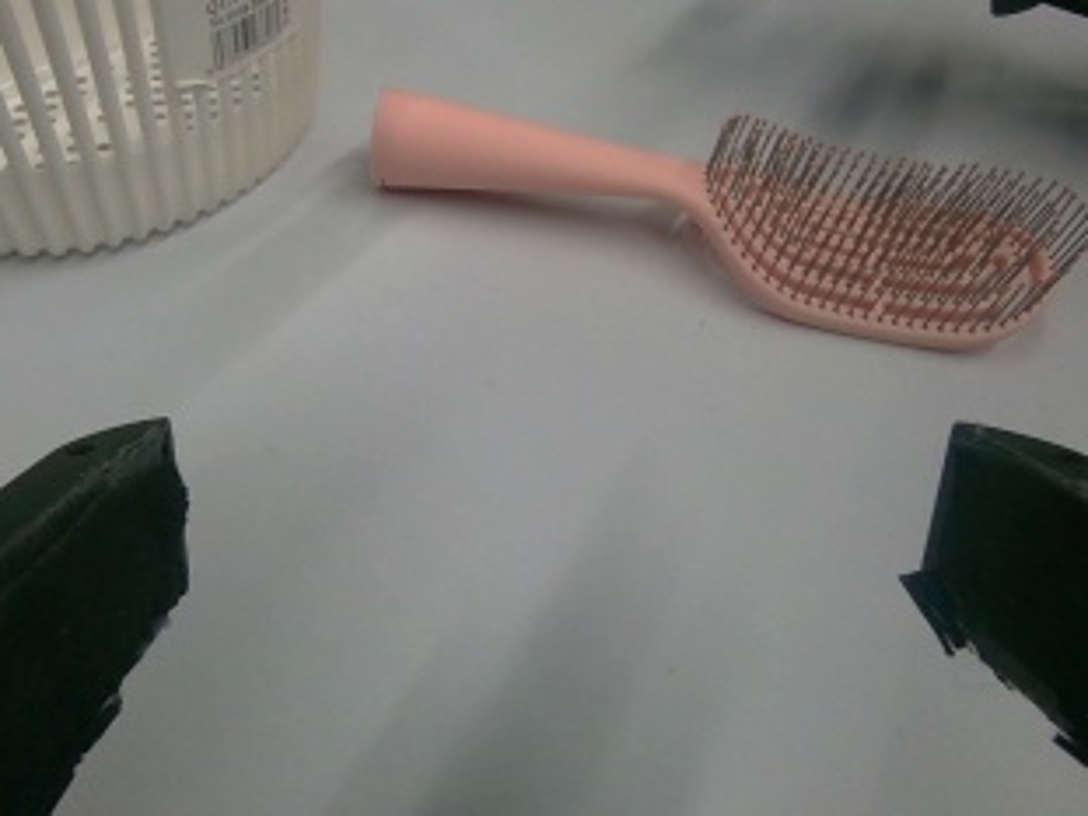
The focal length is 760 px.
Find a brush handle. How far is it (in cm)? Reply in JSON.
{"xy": [446, 145], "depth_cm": 23.6}
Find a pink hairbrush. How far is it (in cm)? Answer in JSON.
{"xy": [897, 250], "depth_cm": 25.4}
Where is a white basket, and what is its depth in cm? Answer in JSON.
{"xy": [5, 117], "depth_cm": 17.4}
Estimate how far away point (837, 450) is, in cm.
20.9
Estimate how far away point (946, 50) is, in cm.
39.4
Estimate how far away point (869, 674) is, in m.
0.17
